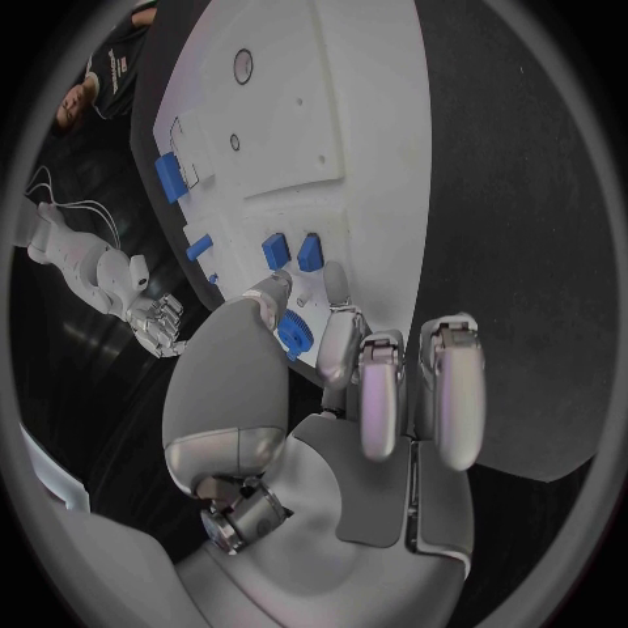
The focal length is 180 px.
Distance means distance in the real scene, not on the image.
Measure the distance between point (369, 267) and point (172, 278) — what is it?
0.945 m

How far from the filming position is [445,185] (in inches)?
2.83

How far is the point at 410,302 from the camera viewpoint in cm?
12.3

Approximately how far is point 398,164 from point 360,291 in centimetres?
8.4

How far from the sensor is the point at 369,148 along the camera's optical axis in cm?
7.9

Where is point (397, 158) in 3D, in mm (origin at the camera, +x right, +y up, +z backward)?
(43, 67, -75)

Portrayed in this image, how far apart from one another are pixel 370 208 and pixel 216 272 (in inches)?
10.80

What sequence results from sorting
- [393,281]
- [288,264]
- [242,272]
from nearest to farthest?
[393,281], [288,264], [242,272]

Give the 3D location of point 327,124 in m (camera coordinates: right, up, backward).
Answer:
(0.006, 0.085, -0.077)

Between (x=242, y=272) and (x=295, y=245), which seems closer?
(x=295, y=245)

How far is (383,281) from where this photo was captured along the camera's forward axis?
0.416 ft

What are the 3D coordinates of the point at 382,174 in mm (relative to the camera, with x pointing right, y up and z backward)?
(37, 64, -85)

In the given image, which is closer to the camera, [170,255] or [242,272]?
[242,272]

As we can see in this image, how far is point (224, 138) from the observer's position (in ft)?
0.382

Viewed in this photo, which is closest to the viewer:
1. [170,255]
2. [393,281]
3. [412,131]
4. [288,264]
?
[412,131]

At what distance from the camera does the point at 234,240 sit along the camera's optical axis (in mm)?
204

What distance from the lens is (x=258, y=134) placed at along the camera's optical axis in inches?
3.93

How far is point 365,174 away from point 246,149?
9.6 centimetres

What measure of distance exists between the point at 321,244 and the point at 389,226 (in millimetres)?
51

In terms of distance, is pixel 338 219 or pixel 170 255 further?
pixel 170 255

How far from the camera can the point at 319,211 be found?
11.5cm

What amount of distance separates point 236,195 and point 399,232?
157mm

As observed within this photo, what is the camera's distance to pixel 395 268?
0.378ft
